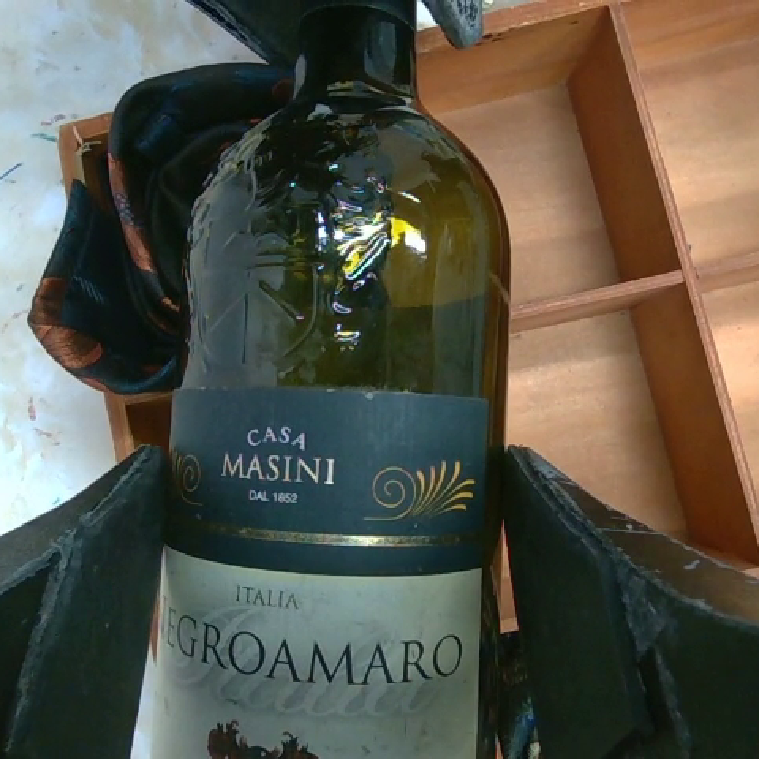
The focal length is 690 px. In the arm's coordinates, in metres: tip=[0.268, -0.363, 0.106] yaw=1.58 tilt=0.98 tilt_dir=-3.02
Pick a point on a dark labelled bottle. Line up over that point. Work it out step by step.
Dark labelled bottle: at (329, 620)
Spot straight below the gripper: (338, 468)
Offset right in the image ≈ 0.004 m
Offset up in the image ≈ -0.024 m
Image right, in the arm's axes = (cos(yaw), sin(yaw)) = (cos(1.58), sin(1.58)) = (-0.009, 1.000)
Image up, in the arm's axes = (-sin(yaw), cos(yaw)) = (-1.000, -0.009)
Move = offset right × image right + offset up × image up = 0.004 × (-0.009, 1.000) + (-0.024) × (-1.000, -0.009) = (0.024, 0.004) m
Goal = tip + move = (0.268, -0.363) + (0.024, 0.004) = (0.292, -0.359) m
Length of the move = √(0.024² + 0.004²) = 0.024 m
Lined up to begin with (within 0.02 m)? 0.024 ≥ 0.02, so no
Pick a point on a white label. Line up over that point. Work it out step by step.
White label: at (320, 664)
Spot straight below the gripper: (338, 468)
Offset right in the image ≈ 0.003 m
Offset up in the image ≈ -0.032 m
Image right, in the arm's axes = (cos(yaw), sin(yaw)) = (cos(1.58), sin(1.58)) = (-0.009, 1.000)
Image up, in the arm's axes = (-sin(yaw), cos(yaw)) = (-1.000, -0.009)
Move = offset right × image right + offset up × image up = 0.003 × (-0.009, 1.000) + (-0.032) × (-1.000, -0.009) = (0.032, 0.003) m
Goal = tip + move = (0.268, -0.363) + (0.032, 0.003) = (0.300, -0.360) m
Length of the move = √(0.032² + 0.003²) = 0.032 m
Lined up to begin with (within 0.02 m)? 0.032 ≥ 0.02, so no
